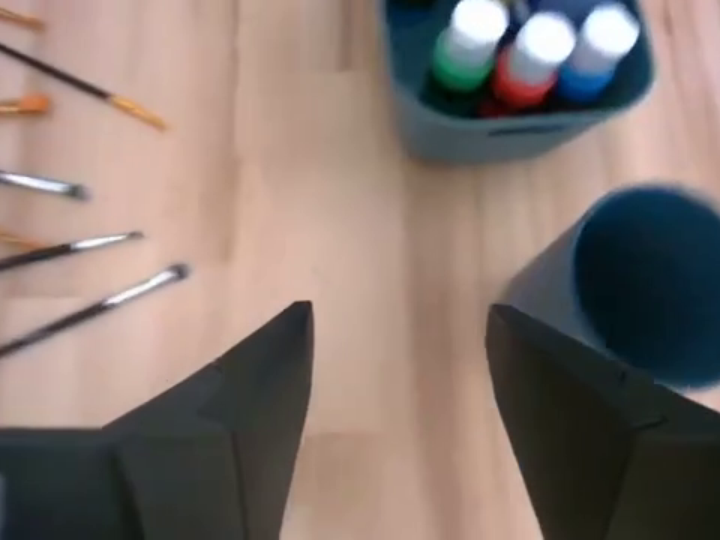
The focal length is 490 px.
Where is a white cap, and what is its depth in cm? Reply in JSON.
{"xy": [543, 45], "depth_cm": 23.5}
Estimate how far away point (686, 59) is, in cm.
36.0
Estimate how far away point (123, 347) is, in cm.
29.1
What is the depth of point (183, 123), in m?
0.322
